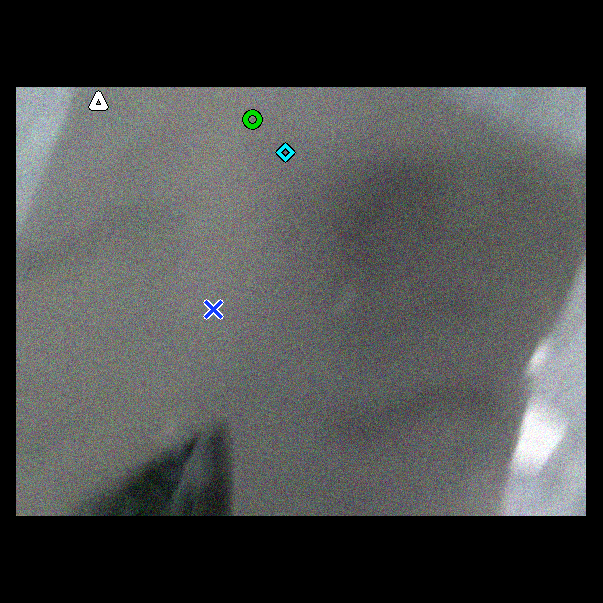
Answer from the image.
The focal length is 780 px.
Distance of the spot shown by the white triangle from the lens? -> 22.5 cm
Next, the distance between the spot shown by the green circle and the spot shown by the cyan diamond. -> 1.3 cm
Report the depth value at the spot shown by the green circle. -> 22.5 cm
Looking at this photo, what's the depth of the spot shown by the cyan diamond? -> 22.6 cm
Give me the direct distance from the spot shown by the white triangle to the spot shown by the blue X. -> 6.9 cm
